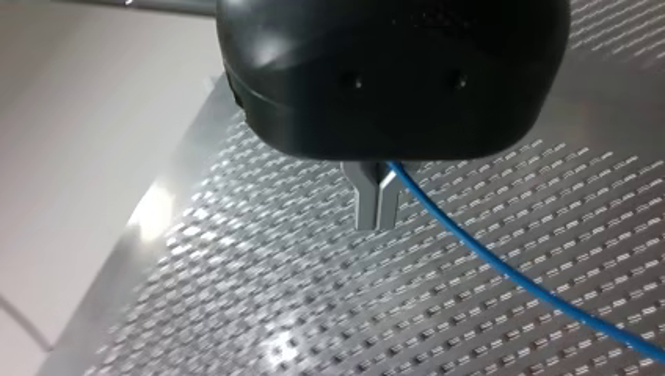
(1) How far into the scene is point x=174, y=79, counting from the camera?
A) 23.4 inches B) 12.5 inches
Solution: A)
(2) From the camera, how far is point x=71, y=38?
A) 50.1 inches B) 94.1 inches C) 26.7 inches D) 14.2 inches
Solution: C)
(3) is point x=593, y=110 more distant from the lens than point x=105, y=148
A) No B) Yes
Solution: A)
